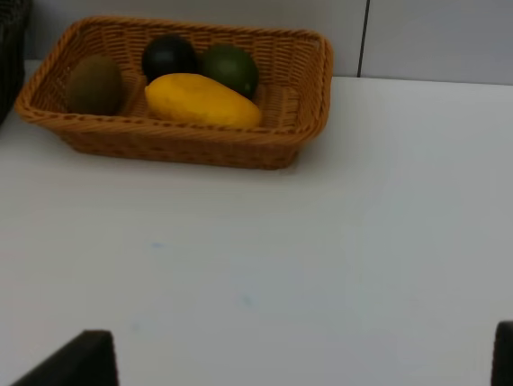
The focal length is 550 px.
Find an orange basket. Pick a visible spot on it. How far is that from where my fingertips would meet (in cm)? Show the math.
Where the fingertips would meet: at (301, 350), depth ≈ 12.0 cm
Orange basket: at (180, 145), depth ≈ 53.4 cm
Forward = object depth − fingertip depth = 53.4 − 12.0 = 41.4 cm
Right of the fingertips ≈ -10.9 cm
Down from the fingertips ≈ -9.6 cm
Total distance = √(forward² + right² + down²) = √(41.4² + (-10.9)² + (-9.6)²) = 43.9 cm
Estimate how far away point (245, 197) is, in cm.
53.5
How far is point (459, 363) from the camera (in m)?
0.421
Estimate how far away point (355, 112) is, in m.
0.639
